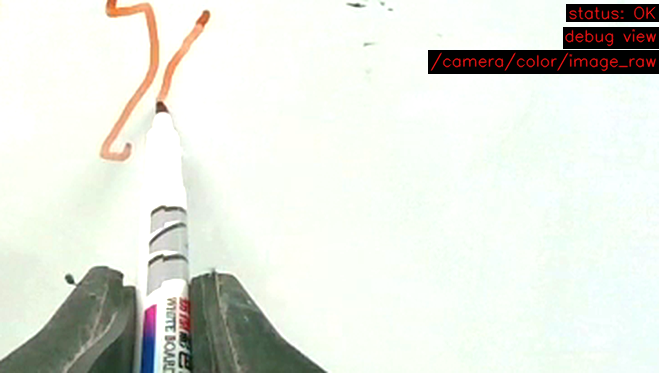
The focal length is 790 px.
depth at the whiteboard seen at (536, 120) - 207 mm.
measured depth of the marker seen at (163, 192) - 157 mm.
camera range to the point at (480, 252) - 219 mm.
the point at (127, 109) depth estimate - 201 mm.
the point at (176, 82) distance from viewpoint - 199 mm.
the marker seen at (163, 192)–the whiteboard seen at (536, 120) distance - 99 mm.
